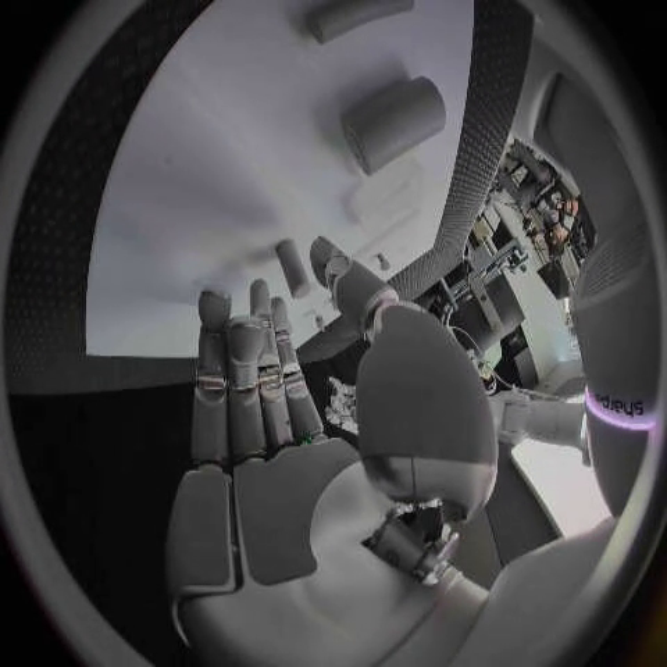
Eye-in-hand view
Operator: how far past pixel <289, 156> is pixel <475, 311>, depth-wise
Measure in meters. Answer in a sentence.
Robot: Pixel <475, 311> is farther from the camera than pixel <289, 156> by 0.965 m.
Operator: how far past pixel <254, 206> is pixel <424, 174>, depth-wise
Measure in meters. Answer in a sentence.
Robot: Pixel <424, 174> is farther from the camera than pixel <254, 206> by 0.046 m.
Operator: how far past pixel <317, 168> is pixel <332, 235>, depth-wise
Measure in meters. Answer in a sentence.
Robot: Pixel <332, 235> is farther from the camera than pixel <317, 168> by 0.067 m.
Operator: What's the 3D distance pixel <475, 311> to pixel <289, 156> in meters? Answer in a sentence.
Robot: Pixel <475, 311> and pixel <289, 156> are 1.421 m apart.
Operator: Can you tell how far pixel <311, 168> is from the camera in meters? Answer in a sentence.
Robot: Pixel <311, 168> has a depth from the camera of 0.109 m.
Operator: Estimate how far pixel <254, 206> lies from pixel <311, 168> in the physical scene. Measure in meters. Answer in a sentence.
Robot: The distance separating pixel <311, 168> and pixel <254, 206> is roughly 0.044 m.
